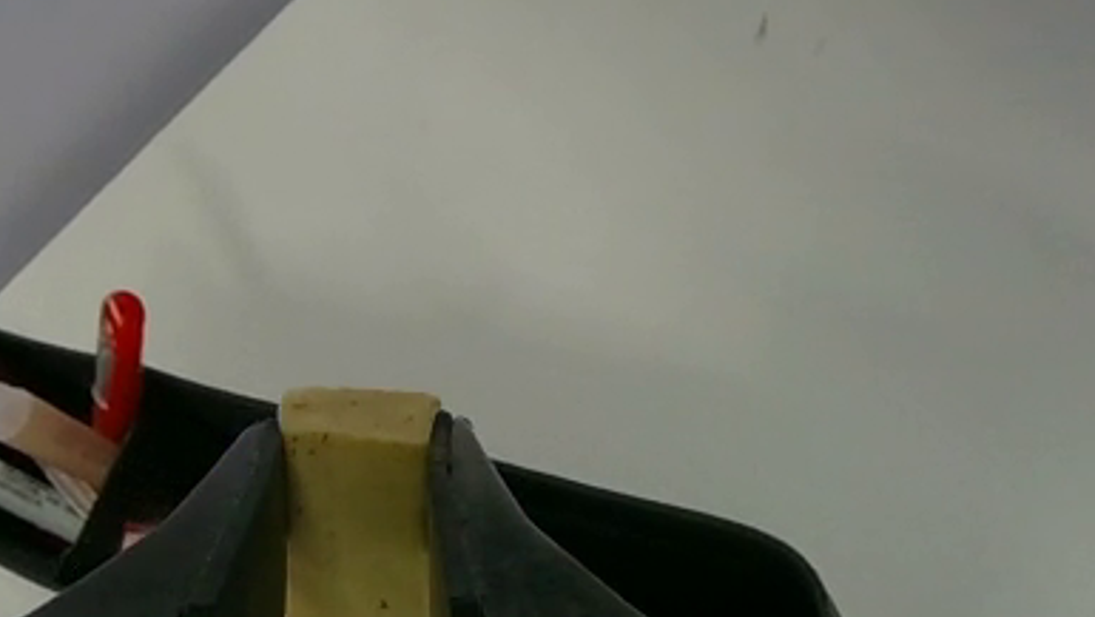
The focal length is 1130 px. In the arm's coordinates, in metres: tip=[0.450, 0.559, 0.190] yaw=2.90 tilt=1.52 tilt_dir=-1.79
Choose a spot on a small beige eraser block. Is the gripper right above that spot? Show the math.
Small beige eraser block: pixel (354, 444)
Spot straight below the gripper: (361, 448)
Error right in the picture ≈ 0.004 m
Error up in the picture ≈ -0.005 m
Picture right, in the arm's axes = (cos(yaw), sin(yaw)) = (cos(2.90), sin(2.90)) = (-0.971, 0.239)
Picture up, in the arm's axes = (-sin(yaw), cos(yaw)) = (-0.239, -0.971)
Move = error right × picture right + error up × picture up = 0.004 × (-0.971, 0.239) + (-0.005) × (-0.239, -0.971) = (-0.003, 0.006) m
Goal = tip + move = (0.450, 0.559) + (-0.003, 0.006) = (0.447, 0.565) m
Length of the move = √((-0.003)² + 0.006²) = 0.007 m
Lined up (within 0.02 m)? 0.007 < 0.02, so yes
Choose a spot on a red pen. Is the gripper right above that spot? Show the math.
Red pen: pixel (120, 317)
Spot straight below the gripper: (361, 448)
Error right in the picture ≈ -0.065 m
Error up in the picture ≈ 0.056 m
Picture right, in the arm's axes = (cos(yaw), sin(yaw)) = (cos(2.90), sin(2.90)) = (-0.971, 0.239)
Picture up, in the arm's axes = (-sin(yaw), cos(yaw)) = (-0.239, -0.971)
Move = error right × picture right + error up × picture up = -0.065 × (-0.971, 0.239) + 0.056 × (-0.239, -0.971) = (0.050, -0.070) m
Goal = tip + move = (0.450, 0.559) + (0.050, -0.070) = (0.500, 0.489) m
Length of the move = √(0.050² + (-0.070)²) = 0.086 m
Lined up (within 0.02 m)? 0.086 ≥ 0.02, so no
